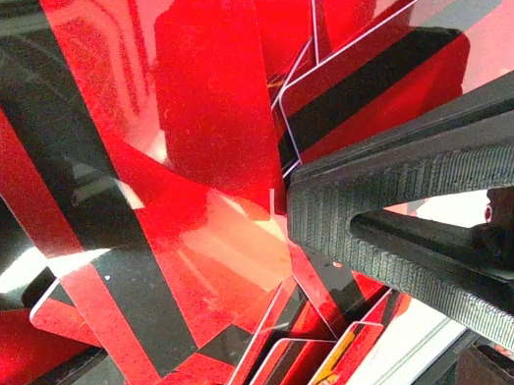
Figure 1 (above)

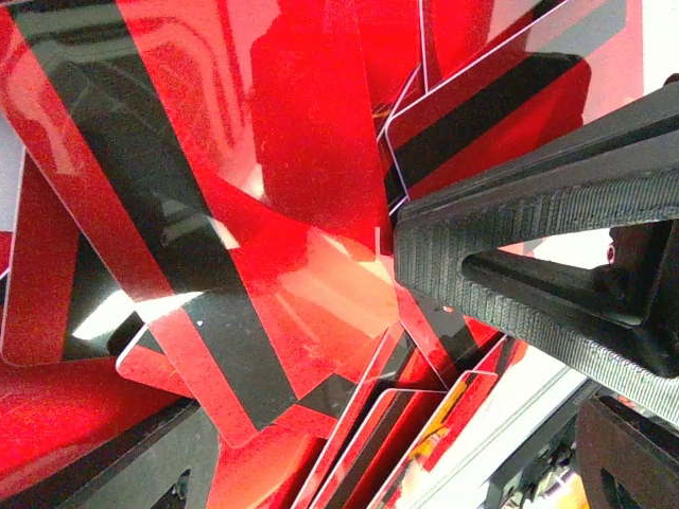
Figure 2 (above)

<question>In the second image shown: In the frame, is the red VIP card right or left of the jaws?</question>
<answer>left</answer>
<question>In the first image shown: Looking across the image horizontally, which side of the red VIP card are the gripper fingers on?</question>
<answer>right</answer>
